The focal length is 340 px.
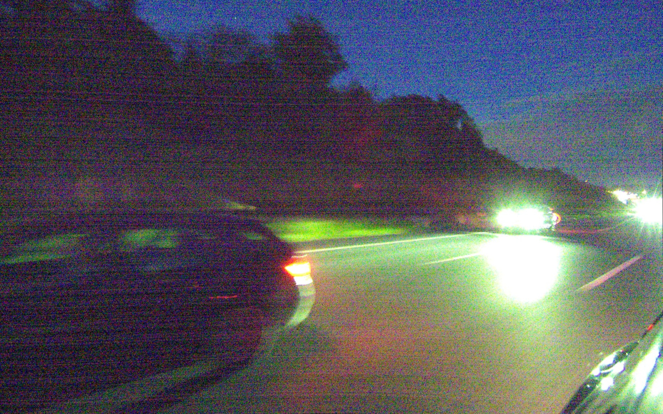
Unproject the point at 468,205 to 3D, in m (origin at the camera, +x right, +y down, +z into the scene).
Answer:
(13.70, 0.26, 33.14)

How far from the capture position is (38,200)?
12.7 meters

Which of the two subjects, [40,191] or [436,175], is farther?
[436,175]

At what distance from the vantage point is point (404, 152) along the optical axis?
3804 centimetres

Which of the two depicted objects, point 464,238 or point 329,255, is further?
point 464,238

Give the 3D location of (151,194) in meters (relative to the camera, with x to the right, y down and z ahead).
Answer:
(-7.72, -0.37, 15.03)

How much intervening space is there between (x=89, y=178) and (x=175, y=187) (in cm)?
345

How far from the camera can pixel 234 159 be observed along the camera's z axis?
21696mm

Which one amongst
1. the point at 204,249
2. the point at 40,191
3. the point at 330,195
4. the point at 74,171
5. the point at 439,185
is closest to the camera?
the point at 204,249

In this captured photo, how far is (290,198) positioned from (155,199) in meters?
7.62

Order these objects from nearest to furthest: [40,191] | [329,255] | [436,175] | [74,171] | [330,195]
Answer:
[329,255] → [40,191] → [74,171] → [330,195] → [436,175]

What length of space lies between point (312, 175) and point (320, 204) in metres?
3.37

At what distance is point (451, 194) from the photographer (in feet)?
108

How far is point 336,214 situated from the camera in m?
20.4

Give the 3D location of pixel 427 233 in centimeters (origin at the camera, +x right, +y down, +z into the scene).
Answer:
(540, 158, 1843)

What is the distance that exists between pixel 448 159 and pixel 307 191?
4081 centimetres

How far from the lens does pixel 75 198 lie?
43.9 ft

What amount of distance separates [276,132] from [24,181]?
1816 centimetres

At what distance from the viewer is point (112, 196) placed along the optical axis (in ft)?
47.5

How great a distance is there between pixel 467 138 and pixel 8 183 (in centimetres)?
6498

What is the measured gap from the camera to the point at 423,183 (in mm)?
31856

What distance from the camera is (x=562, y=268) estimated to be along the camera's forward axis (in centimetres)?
823

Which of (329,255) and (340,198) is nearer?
(329,255)
